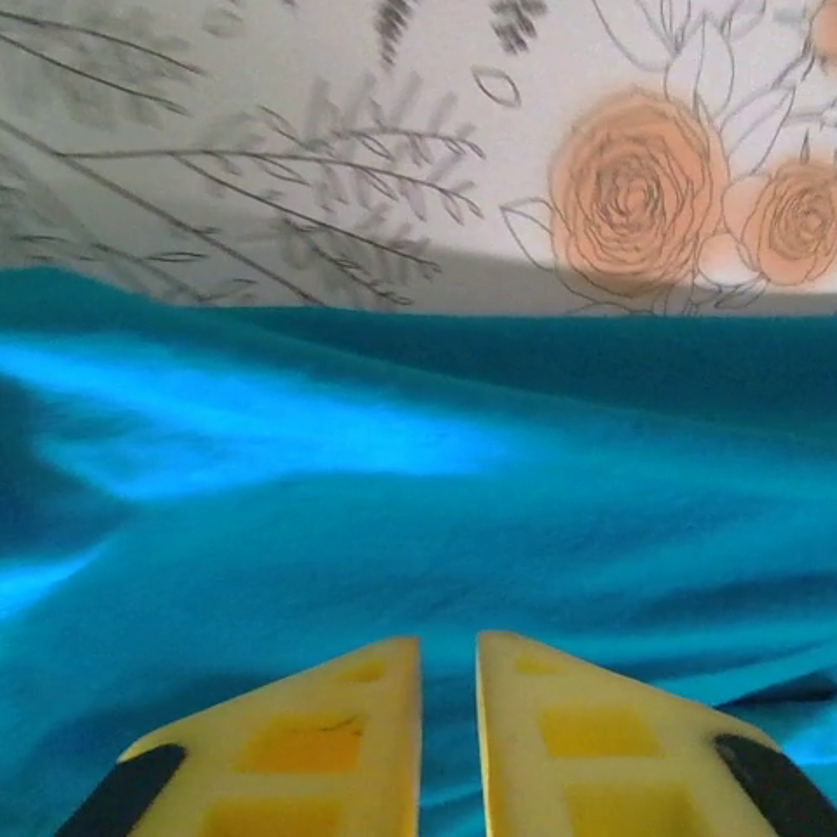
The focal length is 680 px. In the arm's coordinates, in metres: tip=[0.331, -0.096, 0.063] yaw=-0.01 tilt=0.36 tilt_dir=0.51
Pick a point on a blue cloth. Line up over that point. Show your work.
Blue cloth: at (149, 510)
Where the gripper would land: (382, 545)
Offset right in the picture ≈ -0.040 m
Offset up in the picture ≈ 0.014 m
Picture right, in the arm's axes = (cos(yaw), sin(yaw)) = (cos(-0.01), sin(-0.01)) = (1.000, -0.010)
Picture up, in the arm's axes = (-sin(yaw), cos(yaw)) = (0.010, 1.000)
Move = offset right × picture right + offset up × picture up = -0.040 × (1.000, -0.010) + 0.014 × (0.010, 1.000) = (-0.040, 0.014) m
Target = tip + move = (0.331, -0.096) + (-0.040, 0.014) = (0.291, -0.082) m
Length of the move = √((-0.040)² + 0.014²) = 0.042 m
Lined up before moving (within 0.02 m)? 0.042 ≥ 0.02, so no
